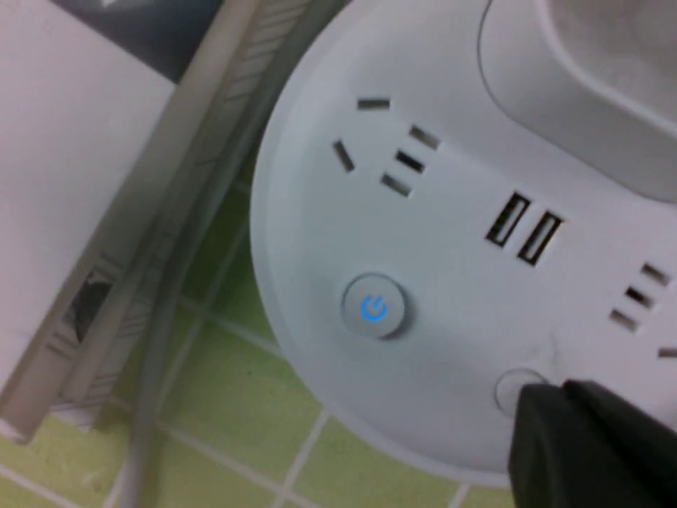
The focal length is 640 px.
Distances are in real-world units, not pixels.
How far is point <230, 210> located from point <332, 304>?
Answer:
roughly 5.1 centimetres
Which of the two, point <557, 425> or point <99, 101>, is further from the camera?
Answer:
Point <99, 101> sits farther back.
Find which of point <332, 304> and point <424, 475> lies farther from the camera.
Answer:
Farther: point <424, 475>
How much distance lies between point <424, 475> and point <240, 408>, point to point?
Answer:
6.0 centimetres
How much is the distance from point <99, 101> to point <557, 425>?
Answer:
Looks like 12.0 centimetres.
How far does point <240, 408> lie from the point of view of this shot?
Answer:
19.7 centimetres.
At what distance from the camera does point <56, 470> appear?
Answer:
20.3 centimetres, roughly.
